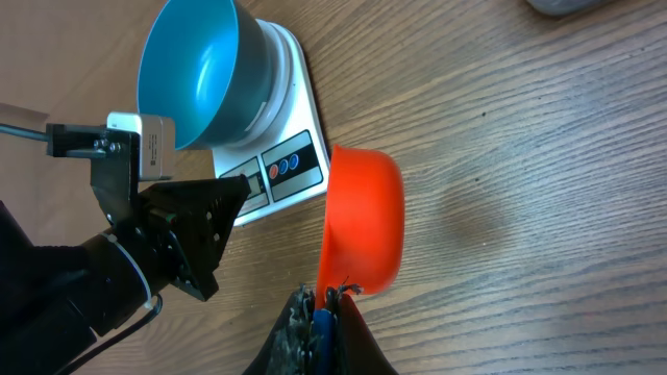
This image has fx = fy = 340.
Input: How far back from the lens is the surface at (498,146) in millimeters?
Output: 254
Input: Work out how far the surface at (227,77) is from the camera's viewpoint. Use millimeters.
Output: 388
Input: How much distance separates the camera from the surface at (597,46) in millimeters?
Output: 225
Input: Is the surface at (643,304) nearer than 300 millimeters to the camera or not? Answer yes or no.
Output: yes
